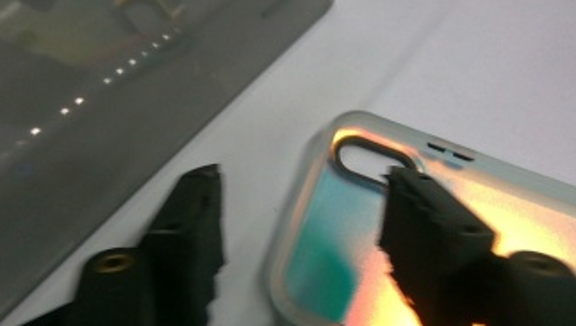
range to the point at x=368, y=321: 113 mm
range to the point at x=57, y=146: 131 mm
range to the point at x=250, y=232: 123 mm
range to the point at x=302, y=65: 162 mm
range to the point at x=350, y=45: 171 mm
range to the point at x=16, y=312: 102 mm
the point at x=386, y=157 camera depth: 143 mm
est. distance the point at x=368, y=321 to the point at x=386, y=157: 59 mm
